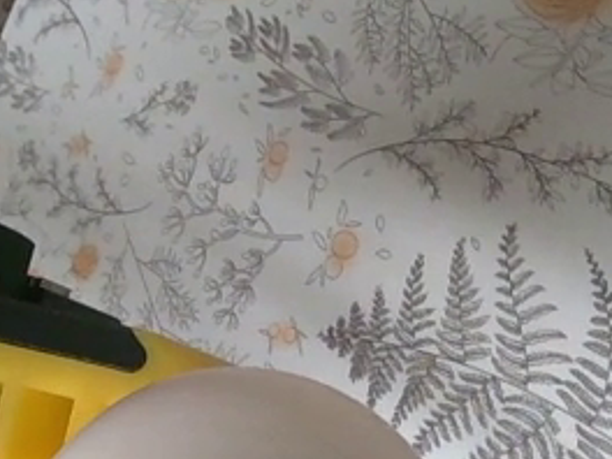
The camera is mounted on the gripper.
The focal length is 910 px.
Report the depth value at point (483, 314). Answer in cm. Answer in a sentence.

The estimated depth of point (483, 314) from the camera is 31.5 centimetres.

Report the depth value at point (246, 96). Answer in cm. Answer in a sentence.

The estimated depth of point (246, 96) from the camera is 41.4 centimetres.

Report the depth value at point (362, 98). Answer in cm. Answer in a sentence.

The estimated depth of point (362, 98) from the camera is 37.1 centimetres.

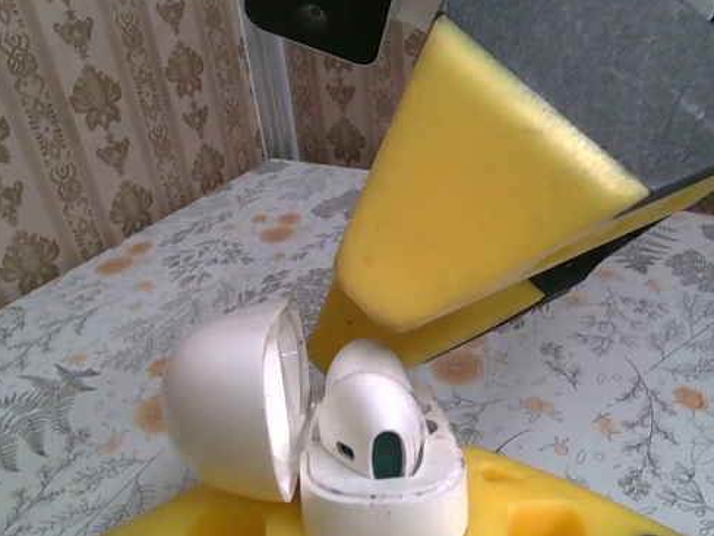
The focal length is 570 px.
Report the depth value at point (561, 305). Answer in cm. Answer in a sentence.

The estimated depth of point (561, 305) from the camera is 49.2 centimetres.

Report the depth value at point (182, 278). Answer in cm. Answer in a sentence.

The estimated depth of point (182, 278) from the camera is 59.8 centimetres.

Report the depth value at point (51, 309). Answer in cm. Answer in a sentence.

The estimated depth of point (51, 309) from the camera is 56.7 centimetres.

